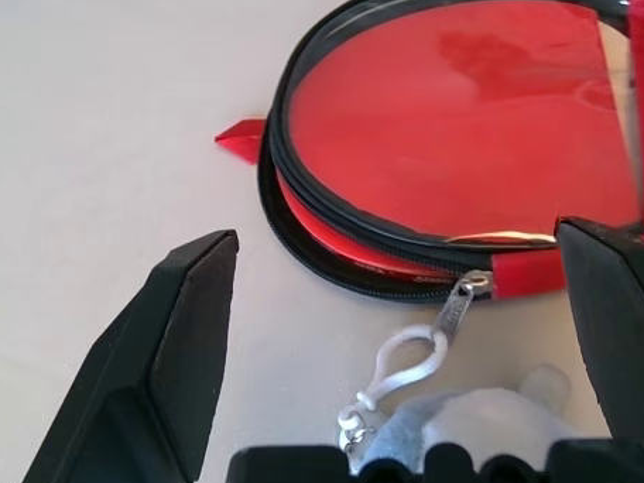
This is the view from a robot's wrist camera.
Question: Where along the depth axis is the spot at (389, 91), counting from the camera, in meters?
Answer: 0.258 m.

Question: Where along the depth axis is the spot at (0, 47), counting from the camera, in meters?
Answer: 0.376 m.

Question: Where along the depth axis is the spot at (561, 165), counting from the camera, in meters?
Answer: 0.222 m.

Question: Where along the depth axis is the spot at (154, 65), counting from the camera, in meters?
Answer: 0.332 m.

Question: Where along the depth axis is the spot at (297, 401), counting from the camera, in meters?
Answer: 0.213 m.

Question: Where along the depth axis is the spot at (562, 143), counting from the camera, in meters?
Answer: 0.227 m.

